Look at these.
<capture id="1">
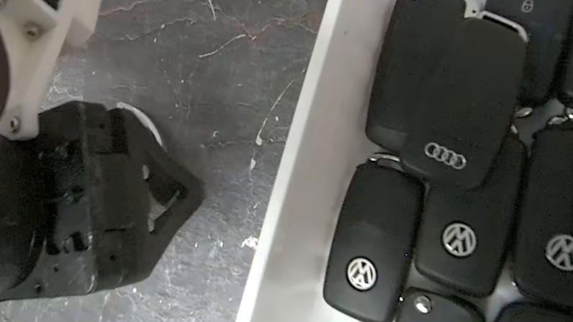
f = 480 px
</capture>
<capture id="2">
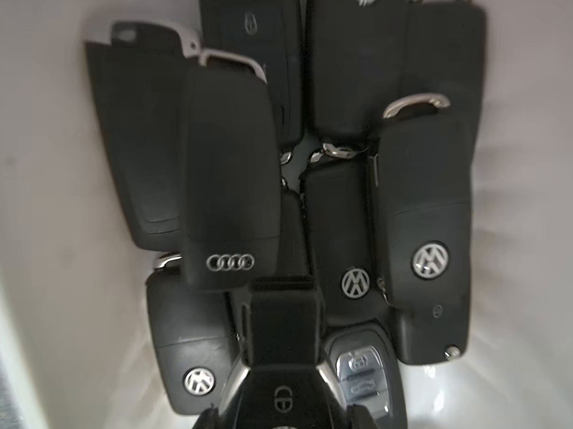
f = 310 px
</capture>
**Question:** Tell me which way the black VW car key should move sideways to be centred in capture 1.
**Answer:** Left.

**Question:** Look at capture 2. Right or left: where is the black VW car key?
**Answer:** Right.

